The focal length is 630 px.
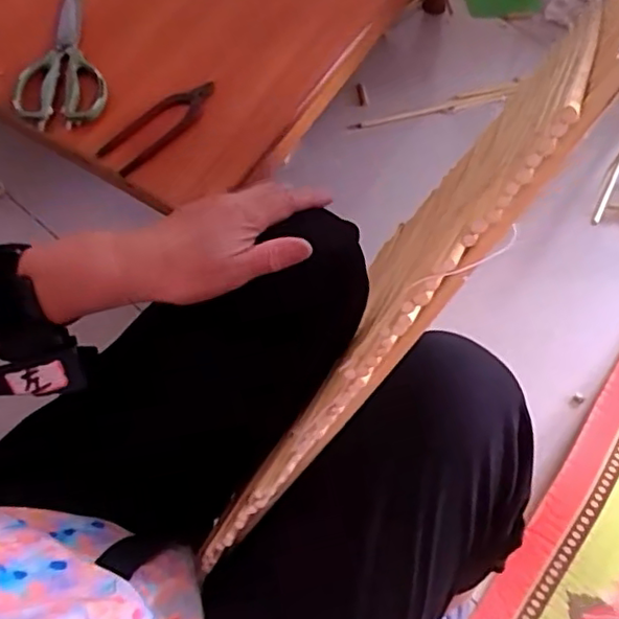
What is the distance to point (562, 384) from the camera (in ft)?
2.788

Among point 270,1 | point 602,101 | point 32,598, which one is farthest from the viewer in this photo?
point 270,1

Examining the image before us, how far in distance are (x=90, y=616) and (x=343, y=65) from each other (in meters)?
0.696

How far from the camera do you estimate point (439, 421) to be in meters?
0.379

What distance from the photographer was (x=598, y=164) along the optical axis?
0.997m

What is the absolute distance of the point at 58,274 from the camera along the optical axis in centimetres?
42.0

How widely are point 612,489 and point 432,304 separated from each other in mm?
597

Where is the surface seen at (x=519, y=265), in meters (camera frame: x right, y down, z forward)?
(0.327, -0.069, 0.963)

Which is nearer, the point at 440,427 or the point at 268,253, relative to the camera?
the point at 440,427

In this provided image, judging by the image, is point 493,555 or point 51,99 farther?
point 51,99

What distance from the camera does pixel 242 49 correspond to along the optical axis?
31.40 inches

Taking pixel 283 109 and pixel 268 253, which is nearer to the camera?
pixel 268 253

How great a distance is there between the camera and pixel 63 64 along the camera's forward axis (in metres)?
0.793

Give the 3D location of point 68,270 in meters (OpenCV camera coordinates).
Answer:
(-0.153, -0.025, 0.420)

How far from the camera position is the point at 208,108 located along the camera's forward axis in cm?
77.5

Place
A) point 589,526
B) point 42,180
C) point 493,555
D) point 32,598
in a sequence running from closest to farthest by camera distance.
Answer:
1. point 32,598
2. point 493,555
3. point 589,526
4. point 42,180

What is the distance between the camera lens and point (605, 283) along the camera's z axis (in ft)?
3.038

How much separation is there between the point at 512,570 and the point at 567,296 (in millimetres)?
406

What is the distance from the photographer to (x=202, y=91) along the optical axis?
0.775m

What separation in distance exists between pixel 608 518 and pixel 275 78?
677 millimetres

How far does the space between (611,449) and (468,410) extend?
50.8 centimetres

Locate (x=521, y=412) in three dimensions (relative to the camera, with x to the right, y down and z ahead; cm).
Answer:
(13.5, 6.5, 39.2)

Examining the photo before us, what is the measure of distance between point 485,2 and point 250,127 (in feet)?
2.319
